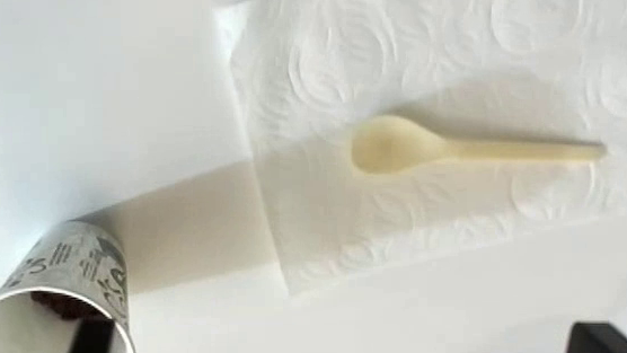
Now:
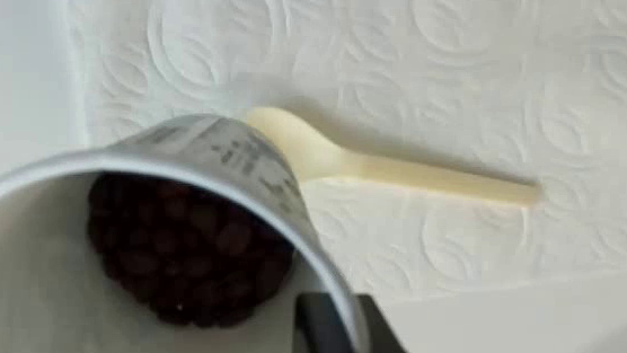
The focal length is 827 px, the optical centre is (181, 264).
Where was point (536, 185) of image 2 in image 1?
[600, 145]
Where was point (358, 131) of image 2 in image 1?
[455, 123]
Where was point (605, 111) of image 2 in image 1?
out of view
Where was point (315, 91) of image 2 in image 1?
[420, 98]
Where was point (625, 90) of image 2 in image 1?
out of view
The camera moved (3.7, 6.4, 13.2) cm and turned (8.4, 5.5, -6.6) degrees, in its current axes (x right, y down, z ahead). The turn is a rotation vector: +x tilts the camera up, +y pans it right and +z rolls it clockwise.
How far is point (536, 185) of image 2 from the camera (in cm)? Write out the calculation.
Match in image 1: (600, 145)
Lens distortion: small
Without the rotation = (600, 145) rotated by (-8.4, -5.5, 6.6) degrees = (506, 311)
Shift in y = 311 - 185 = 126 px
Pixels from centre = 311 - 264 = 47 px
Depth = (focal length * move down - pixels from centre * move ahead) / shift = (827 * 6.4 - 47 * 13.2) / 126 = (5292.8 - 620.4) / 126 = 4672.4 / 126 = 37.1 cm
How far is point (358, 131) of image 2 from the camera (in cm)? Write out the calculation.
Match in image 1: (455, 123)
Lens distortion: small
Without the rotation = (455, 123) rotated by (-8.4, -5.5, 6.6) degrees = (374, 274)
Shift in y = 274 - 131 = 143 px
Pixels from centre = 274 - 264 = 10 px
Depth = (focal length * move down - pixels from centre * move ahead) / shift = (827 * 6.4 - 10 * 13.2) / 143 = (5292.8 - 132) / 143 = 5160.8 / 143 = 36.1 cm
